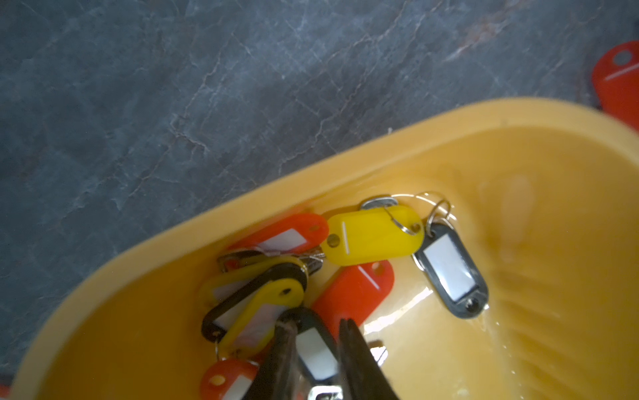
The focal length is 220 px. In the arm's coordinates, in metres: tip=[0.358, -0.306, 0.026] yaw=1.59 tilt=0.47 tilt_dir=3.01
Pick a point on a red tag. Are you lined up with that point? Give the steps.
Red tag: pixel (362, 285)
Spot straight below the gripper: (317, 326)
Error right in the picture ≈ 0.021 m
Error up in the picture ≈ 0.015 m
Picture right, in the arm's axes = (cos(yaw), sin(yaw)) = (cos(1.59), sin(1.59)) = (-0.019, 1.000)
Picture up, in the arm's axes = (-sin(yaw), cos(yaw)) = (-1.000, -0.019)
Move = error right * picture right + error up * picture up = 0.021 * (-0.019, 1.000) + 0.015 * (-1.000, -0.019) = (-0.015, 0.021) m
New position = tip + move = (0.358, -0.306) + (-0.015, 0.021) = (0.343, -0.285) m
Distance to move = sqrt((-0.015)^2 + 0.021^2) = 0.026 m
Lined up (within 0.02 m)? 0.026 >= 0.02, so no
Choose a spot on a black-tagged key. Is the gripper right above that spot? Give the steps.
Black-tagged key: pixel (442, 257)
Spot straight below the gripper: (317, 326)
Error right in the picture ≈ 0.060 m
Error up in the picture ≈ 0.026 m
Picture right, in the arm's axes = (cos(yaw), sin(yaw)) = (cos(1.59), sin(1.59)) = (-0.019, 1.000)
Picture up, in the arm's axes = (-sin(yaw), cos(yaw)) = (-1.000, -0.019)
Move = error right * picture right + error up * picture up = 0.060 * (-0.019, 1.000) + 0.026 * (-1.000, -0.019) = (-0.027, 0.060) m
New position = tip + move = (0.358, -0.306) + (-0.027, 0.060) = (0.331, -0.246) m
Distance to move = sqrt((-0.027)^2 + 0.060^2) = 0.066 m
Lined up (within 0.02 m)? 0.066 >= 0.02, so no
